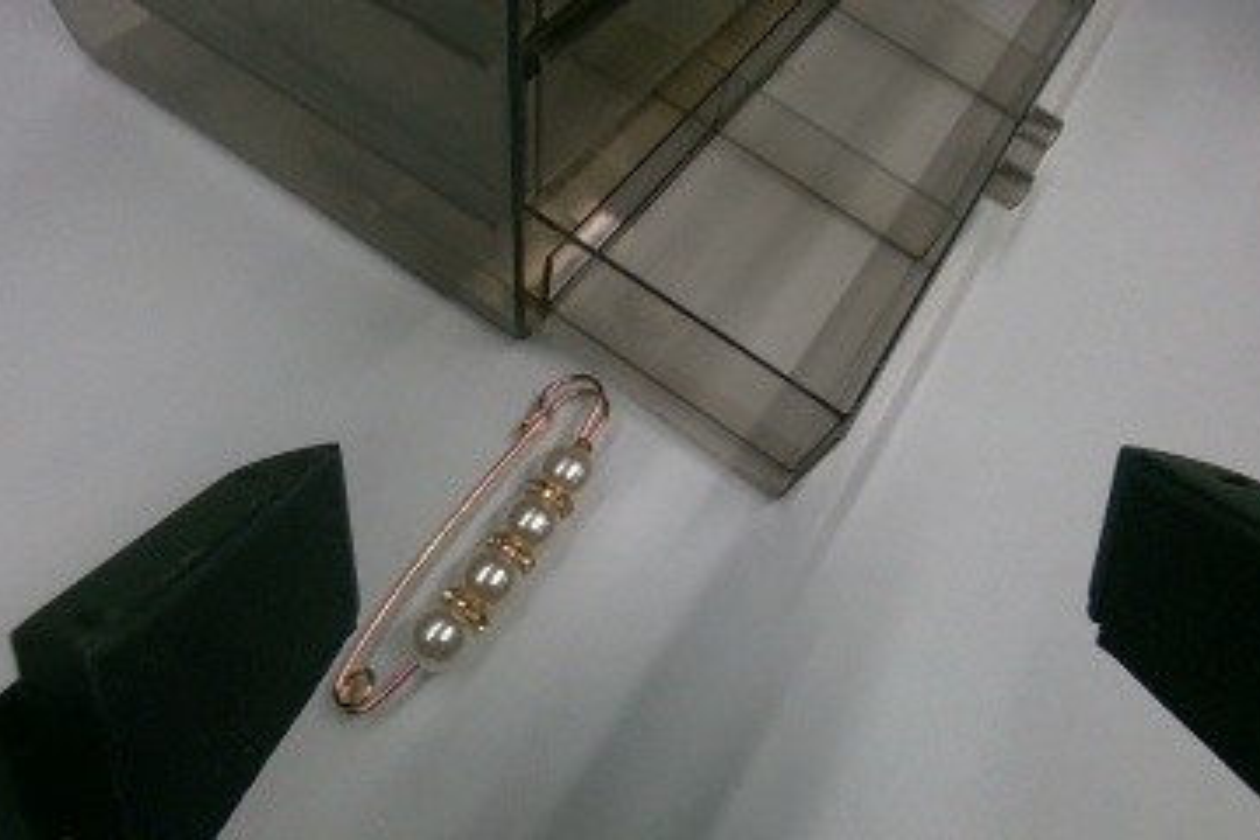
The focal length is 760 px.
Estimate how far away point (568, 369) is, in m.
0.17
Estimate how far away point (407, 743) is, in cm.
12.9
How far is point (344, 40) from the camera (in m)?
0.12
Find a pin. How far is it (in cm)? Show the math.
Pixel: (456, 621)
Edges: (360, 712), (604, 392)
Span in pixels = √((604 - 360)² + (712 - 392)²) = 402 px
Physical span ≈ 7.5 cm
Distance = focal length · physical span / span in pixels = 760 · 7.5 / 402 = 14.2 cm
